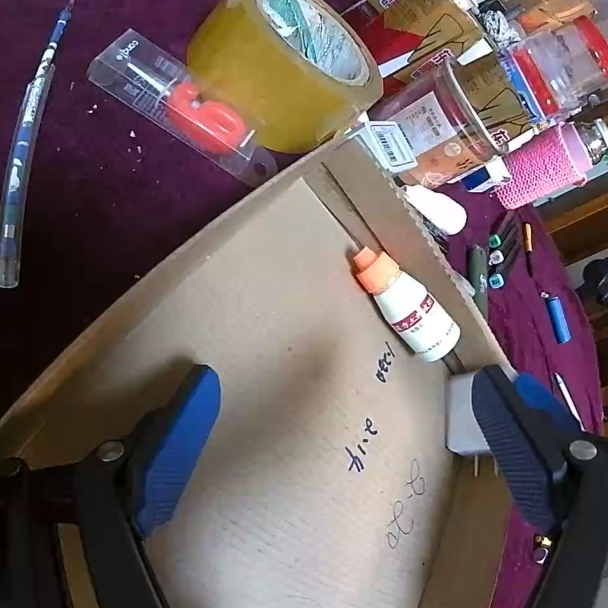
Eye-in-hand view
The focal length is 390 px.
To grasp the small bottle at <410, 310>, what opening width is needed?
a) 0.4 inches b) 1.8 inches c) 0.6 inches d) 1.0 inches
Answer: d)
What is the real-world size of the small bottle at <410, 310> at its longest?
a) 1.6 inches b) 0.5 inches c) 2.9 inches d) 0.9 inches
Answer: c)
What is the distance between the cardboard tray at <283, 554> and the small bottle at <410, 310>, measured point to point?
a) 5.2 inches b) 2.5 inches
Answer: a)
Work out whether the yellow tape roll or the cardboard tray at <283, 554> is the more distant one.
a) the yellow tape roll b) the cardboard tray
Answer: a)
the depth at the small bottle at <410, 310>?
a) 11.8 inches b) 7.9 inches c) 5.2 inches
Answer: b)
